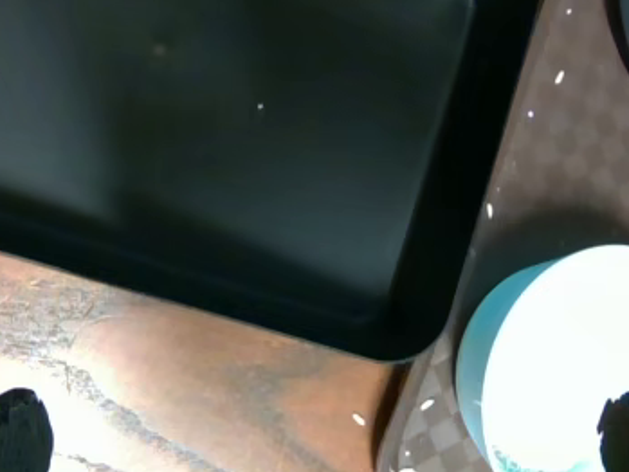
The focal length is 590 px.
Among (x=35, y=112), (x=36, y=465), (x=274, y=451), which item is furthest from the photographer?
(x=274, y=451)

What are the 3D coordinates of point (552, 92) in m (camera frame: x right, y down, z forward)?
(0.114, -0.069, 0.276)

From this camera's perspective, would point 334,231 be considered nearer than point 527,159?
Yes

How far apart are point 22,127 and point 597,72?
260 millimetres

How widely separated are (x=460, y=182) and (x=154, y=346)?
14.1 cm

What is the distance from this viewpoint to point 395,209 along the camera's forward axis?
10.09 inches

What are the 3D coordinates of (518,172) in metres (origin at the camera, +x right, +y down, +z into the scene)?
(0.095, -0.030, 0.272)

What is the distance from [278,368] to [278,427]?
0.98 inches

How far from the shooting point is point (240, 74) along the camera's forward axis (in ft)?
0.779

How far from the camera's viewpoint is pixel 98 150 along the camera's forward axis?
0.225m

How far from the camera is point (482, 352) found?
9.12 inches

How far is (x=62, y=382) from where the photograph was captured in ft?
0.739

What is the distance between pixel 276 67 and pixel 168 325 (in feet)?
0.373

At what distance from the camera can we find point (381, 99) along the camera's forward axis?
0.831 feet

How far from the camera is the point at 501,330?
22.1cm

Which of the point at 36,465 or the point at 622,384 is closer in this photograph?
the point at 36,465

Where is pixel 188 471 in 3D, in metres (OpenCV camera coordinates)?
(-0.051, 0.095, 0.239)

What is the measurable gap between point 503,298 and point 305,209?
9.0cm

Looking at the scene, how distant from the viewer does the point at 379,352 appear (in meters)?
0.226

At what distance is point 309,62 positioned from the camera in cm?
24.5

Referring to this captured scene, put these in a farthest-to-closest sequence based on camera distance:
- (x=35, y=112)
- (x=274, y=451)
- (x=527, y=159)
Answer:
(x=527, y=159)
(x=274, y=451)
(x=35, y=112)

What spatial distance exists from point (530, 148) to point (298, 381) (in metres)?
0.151
